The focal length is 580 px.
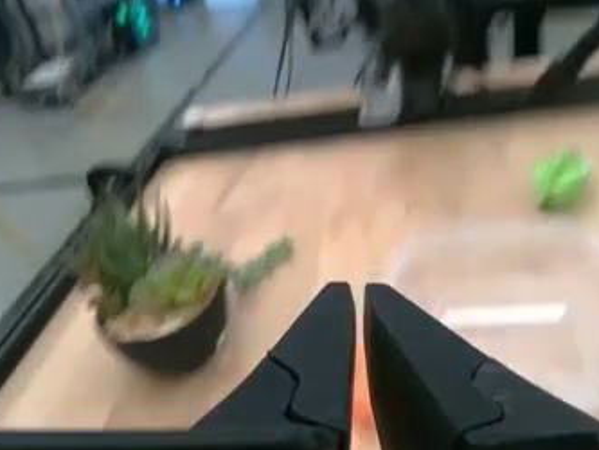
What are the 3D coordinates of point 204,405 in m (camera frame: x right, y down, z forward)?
(-0.069, 0.131, 0.425)

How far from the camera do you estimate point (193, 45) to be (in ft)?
16.260

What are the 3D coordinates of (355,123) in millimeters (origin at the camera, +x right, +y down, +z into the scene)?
(73, -133, 760)

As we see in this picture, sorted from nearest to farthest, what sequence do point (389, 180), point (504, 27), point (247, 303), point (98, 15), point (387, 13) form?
1. point (387, 13)
2. point (247, 303)
3. point (389, 180)
4. point (504, 27)
5. point (98, 15)

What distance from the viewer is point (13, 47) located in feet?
14.219

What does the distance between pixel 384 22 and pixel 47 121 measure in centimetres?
406.0

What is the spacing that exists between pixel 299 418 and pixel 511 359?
373 millimetres

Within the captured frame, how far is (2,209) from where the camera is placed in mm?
2981

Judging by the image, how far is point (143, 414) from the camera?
43.1cm

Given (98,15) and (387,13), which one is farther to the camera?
(98,15)

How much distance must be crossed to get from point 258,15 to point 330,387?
549.3 cm

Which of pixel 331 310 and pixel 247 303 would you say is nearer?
pixel 331 310

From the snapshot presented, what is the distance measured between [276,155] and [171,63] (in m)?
4.203

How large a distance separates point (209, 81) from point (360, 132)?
3490 mm

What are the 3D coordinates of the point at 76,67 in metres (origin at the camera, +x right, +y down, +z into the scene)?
(-1.729, -1.221, 4.505)

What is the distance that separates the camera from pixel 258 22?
5.126 metres

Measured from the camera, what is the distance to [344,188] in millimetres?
653

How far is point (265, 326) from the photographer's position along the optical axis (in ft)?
1.588

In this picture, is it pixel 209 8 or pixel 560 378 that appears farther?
pixel 209 8

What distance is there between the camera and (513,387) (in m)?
0.067

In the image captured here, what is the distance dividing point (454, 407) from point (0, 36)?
4.875 meters

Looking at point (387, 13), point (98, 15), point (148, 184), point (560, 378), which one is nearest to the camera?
point (560, 378)

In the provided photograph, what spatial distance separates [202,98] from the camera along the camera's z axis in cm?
379.5
